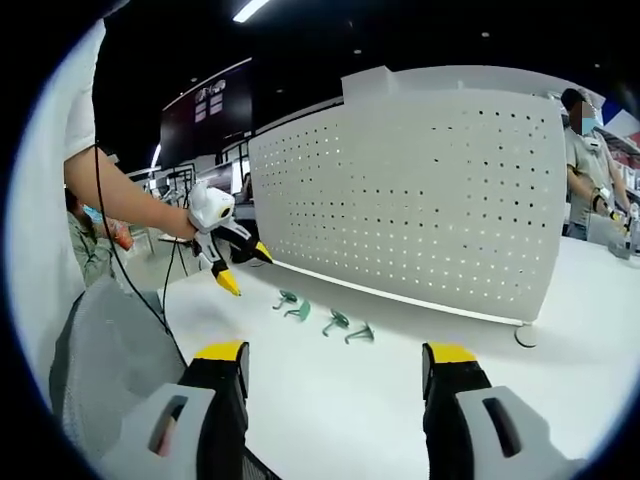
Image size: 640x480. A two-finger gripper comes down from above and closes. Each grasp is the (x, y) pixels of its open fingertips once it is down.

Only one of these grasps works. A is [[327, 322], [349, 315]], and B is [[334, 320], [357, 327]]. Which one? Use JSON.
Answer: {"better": "A", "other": "finger_hits_object"}

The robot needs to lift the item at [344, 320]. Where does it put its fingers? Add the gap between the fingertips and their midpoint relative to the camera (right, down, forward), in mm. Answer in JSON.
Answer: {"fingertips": [[327, 325], [350, 314]], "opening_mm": 49, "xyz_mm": [12, 126, 346]}

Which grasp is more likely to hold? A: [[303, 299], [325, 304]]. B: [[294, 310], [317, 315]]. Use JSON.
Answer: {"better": "B", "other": "misses"}

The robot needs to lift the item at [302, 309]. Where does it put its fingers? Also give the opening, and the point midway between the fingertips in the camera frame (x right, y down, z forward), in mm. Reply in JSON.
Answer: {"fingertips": [[293, 310], [319, 312]], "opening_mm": 50, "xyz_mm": [-48, 120, 374]}

